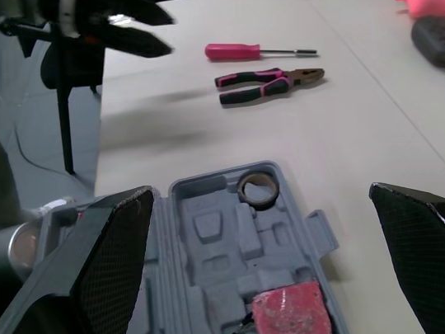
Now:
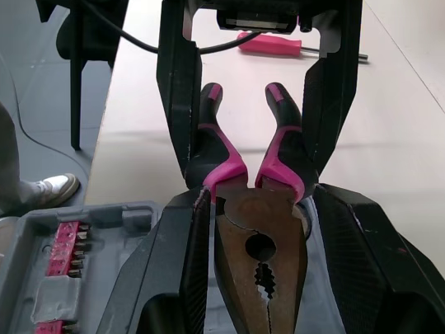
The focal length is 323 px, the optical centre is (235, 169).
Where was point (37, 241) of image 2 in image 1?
[62, 231]
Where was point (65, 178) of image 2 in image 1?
[63, 201]
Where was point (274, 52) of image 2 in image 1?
[237, 57]
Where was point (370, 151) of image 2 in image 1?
[323, 126]
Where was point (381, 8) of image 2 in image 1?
[326, 8]
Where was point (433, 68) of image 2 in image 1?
[372, 53]
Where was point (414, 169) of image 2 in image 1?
[360, 136]
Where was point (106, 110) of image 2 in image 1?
[101, 123]
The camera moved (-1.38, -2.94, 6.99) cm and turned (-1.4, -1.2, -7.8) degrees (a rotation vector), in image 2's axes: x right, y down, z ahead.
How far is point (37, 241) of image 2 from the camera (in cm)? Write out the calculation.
Same point in image 1: (62, 231)
Lens distortion: small
Corrected for the turn = (62, 231) rotated by (1.4, 1.2, 7.8) degrees = (65, 199)
Disparity in y = 199 − 241 = -42 px
Pixels from centre = 199 − 169 = 30 px
Depth = (focal length × move down − pixels from centre × move ahead) ÷ disparity = (323 × (-2.94) − 30 × 6.99) ÷ (-42) = (-949.62 − 209.7) ÷ (-42) = -1159.32 ÷ (-42) = 27.6 cm
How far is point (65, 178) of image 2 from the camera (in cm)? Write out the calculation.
Same point in image 1: (63, 201)
Lens distortion: small
Corrected for the turn = (63, 201) rotated by (1.4, 1.2, 7.8) degrees = (70, 170)
Disparity in y = 170 − 178 = -8 px, too small to triangulate
Estimated depth ≈ 126.4 cm
